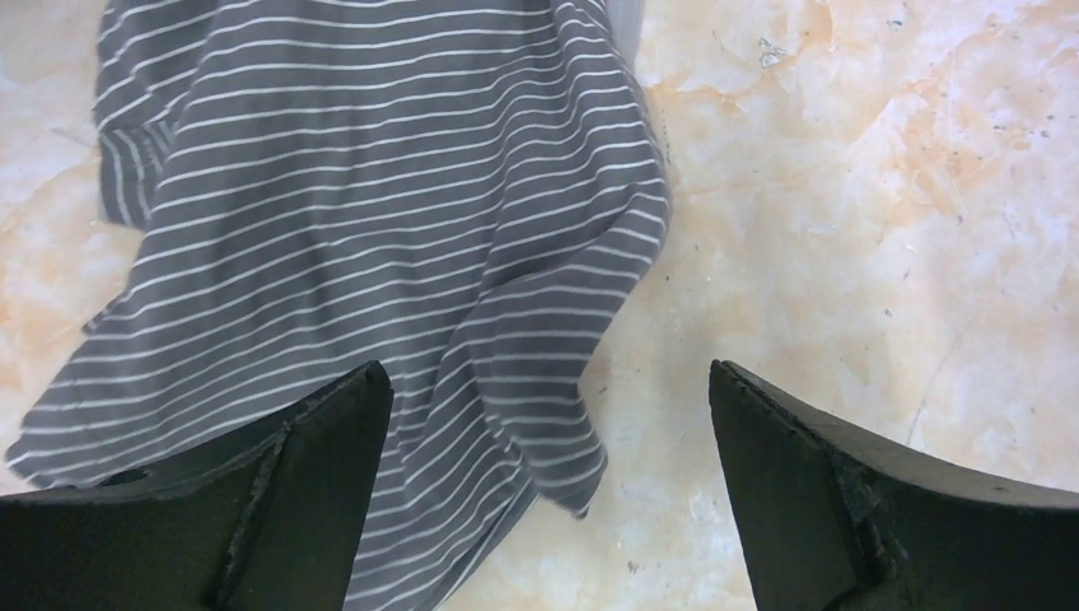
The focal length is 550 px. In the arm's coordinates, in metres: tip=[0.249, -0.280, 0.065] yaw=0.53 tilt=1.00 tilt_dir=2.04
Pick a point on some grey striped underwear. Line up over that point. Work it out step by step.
Grey striped underwear: pixel (383, 172)
Going straight down, the gripper lands at: (542, 377)
Offset right in the image ≈ -0.054 m
Offset up in the image ≈ 0.069 m
Image right, in the arm's axes = (cos(yaw), sin(yaw)) = (cos(0.53), sin(0.53)) = (0.863, 0.506)
Image up, in the arm's axes = (-sin(yaw), cos(yaw)) = (-0.506, 0.863)
Move = offset right × image right + offset up × image up = -0.054 × (0.863, 0.506) + 0.069 × (-0.506, 0.863) = (-0.082, 0.032) m
Goal = tip + move = (0.249, -0.280) + (-0.082, 0.032) = (0.167, -0.248) m
Length of the move = √((-0.082)² + 0.032²) = 0.088 m
Lined up already (within 0.02 m)? 0.088 ≥ 0.02, so no
